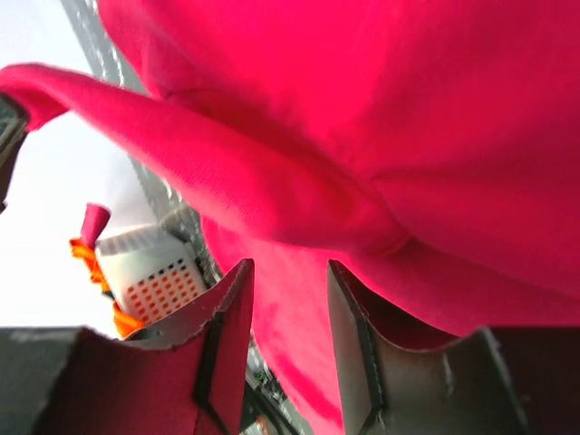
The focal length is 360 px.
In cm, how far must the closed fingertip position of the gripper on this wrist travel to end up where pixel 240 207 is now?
4.1

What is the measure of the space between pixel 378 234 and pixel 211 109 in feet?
0.348

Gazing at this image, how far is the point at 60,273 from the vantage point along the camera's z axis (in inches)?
26.14

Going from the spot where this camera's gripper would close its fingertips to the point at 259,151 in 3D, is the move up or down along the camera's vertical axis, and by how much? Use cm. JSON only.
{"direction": "up", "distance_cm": 4.4}

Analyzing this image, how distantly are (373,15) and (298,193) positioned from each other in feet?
0.180

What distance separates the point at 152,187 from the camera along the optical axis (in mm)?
550

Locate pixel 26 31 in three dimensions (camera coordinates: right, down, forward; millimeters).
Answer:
(-427, -304, 562)

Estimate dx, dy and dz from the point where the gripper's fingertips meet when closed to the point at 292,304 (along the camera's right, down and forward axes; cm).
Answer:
(0.1, 3.5, 8.6)

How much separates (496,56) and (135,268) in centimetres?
45.0

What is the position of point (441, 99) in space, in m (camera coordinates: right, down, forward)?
(0.035, -0.029, 0.083)

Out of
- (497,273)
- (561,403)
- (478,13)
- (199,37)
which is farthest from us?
(199,37)

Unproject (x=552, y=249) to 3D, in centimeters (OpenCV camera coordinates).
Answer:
(5.6, 0.6, 7.6)

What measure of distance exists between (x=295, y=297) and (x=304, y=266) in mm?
38

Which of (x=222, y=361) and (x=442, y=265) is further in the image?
(x=442, y=265)

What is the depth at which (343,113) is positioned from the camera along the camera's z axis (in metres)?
0.108

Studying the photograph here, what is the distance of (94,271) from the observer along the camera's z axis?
0.490 metres

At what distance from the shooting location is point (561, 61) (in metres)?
0.064

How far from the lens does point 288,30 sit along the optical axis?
114 mm

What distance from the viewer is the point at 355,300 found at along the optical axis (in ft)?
0.324

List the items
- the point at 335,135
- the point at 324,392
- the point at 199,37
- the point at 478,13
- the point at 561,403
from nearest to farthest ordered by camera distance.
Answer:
the point at 561,403 → the point at 478,13 → the point at 335,135 → the point at 199,37 → the point at 324,392

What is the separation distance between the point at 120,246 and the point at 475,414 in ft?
1.670

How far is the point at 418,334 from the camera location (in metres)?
0.072

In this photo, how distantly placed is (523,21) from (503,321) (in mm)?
75

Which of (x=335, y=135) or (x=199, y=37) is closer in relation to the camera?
(x=335, y=135)

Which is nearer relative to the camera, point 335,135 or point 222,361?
point 222,361

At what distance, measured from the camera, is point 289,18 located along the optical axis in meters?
0.111

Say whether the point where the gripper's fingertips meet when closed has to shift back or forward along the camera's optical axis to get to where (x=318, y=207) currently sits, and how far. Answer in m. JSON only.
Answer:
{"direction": "back", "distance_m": 0.033}
